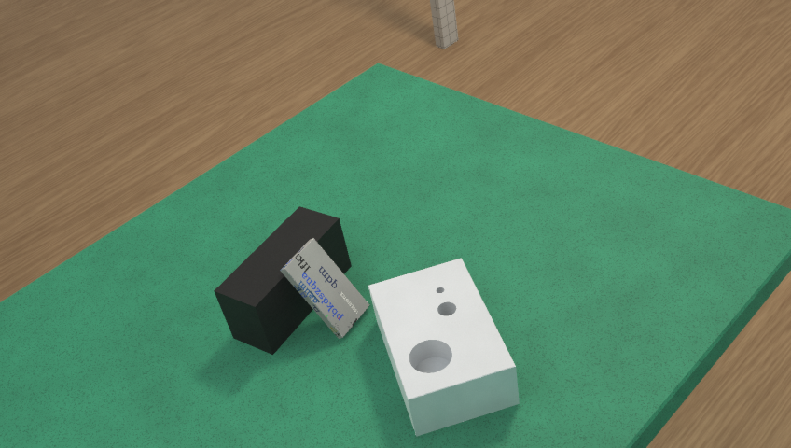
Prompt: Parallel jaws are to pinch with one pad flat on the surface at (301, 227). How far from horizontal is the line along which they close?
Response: 90°.

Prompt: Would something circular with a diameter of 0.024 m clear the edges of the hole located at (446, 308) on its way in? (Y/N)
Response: N.

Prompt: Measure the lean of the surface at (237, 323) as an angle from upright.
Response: 0°.

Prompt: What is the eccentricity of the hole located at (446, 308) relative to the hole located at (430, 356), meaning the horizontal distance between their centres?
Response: 0.049 m.

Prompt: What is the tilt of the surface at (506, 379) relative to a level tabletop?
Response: 90°.

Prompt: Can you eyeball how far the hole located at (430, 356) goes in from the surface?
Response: 0.021 m.

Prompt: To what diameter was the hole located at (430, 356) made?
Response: 0.033 m.

